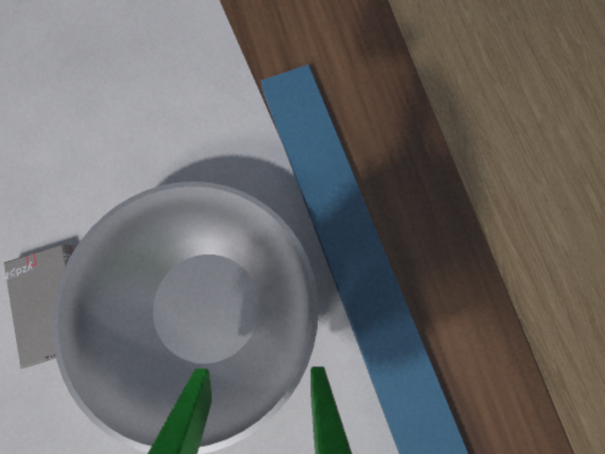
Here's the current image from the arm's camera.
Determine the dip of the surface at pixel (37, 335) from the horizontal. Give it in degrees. 0 degrees.
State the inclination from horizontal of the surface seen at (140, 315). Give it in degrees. 35 degrees.
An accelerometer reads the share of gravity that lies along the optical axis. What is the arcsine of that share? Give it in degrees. 78 degrees.
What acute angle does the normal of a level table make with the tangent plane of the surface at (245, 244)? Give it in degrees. 50 degrees.
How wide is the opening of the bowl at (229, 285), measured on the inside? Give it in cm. 10.0 centimeters.
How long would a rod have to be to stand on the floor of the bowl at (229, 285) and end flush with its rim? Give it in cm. 3.1 centimeters.
